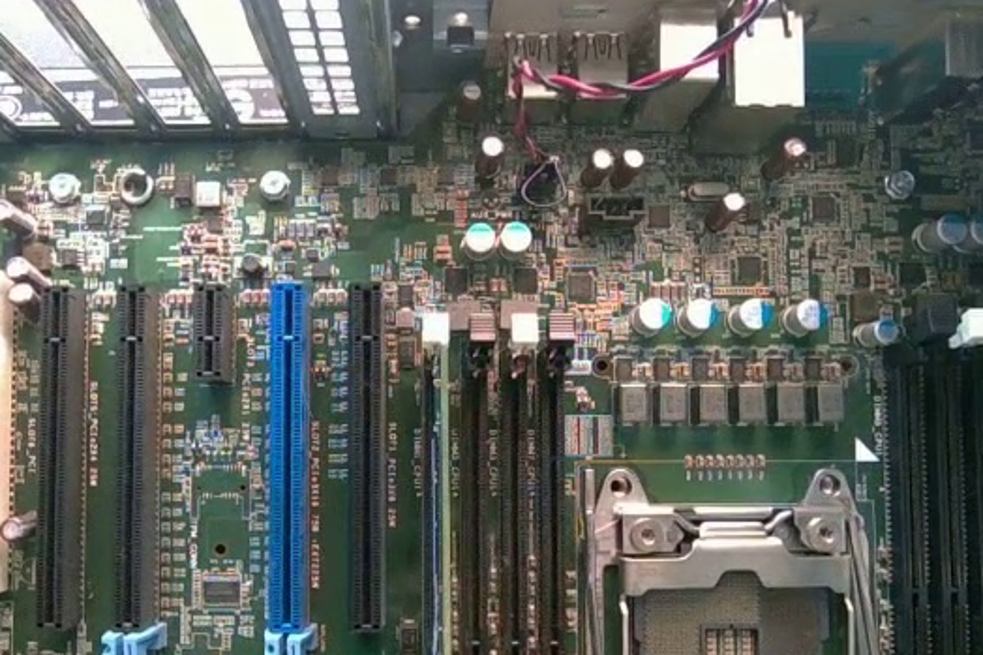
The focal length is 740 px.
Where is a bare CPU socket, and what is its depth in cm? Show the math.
Location: (734, 650)
Endpoints: (589, 639), (850, 639)
Apparent size = 850 - 589 = 261 px
Physical size ≈ 6.9 cm
Distance = focal length * physical size / apparent size = 740 * 6.9 / 261 = 19.6 cm
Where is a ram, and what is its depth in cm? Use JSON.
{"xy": [439, 517], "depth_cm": 19.4}
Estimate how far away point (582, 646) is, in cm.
19.5
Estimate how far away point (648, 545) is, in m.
0.192
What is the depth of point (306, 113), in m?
0.191
